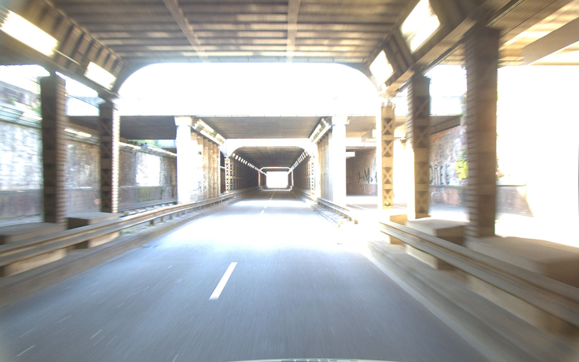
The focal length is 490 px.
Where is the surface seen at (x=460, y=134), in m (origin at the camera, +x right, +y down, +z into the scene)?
(8.40, -2.08, 24.63)

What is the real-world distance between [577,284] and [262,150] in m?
46.8

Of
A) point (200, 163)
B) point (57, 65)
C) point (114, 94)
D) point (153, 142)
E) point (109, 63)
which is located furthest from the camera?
point (153, 142)

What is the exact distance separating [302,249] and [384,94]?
4.70 m

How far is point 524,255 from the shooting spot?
16.7 ft

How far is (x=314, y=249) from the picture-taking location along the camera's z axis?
12.0 meters

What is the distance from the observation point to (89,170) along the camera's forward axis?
27621mm

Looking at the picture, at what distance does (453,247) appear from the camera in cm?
693

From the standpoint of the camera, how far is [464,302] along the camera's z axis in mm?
5839

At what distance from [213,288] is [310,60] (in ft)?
25.1

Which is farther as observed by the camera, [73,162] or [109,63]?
[73,162]

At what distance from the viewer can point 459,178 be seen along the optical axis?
81.4 feet

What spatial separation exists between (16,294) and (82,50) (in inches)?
227

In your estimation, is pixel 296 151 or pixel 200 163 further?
pixel 296 151

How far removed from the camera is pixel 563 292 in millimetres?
4186

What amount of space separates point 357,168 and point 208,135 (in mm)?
30725

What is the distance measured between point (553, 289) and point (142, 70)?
39.3 ft

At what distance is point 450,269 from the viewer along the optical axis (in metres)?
7.79

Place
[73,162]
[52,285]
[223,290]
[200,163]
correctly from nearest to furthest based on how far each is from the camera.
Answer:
1. [223,290]
2. [52,285]
3. [73,162]
4. [200,163]

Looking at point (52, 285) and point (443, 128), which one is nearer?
point (52, 285)

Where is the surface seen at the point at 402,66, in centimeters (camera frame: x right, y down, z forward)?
(252, -249, 1138)

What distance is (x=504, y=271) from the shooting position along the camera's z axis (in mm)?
5419

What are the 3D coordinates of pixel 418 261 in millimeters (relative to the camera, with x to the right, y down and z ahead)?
(2217, 1431, 8717)
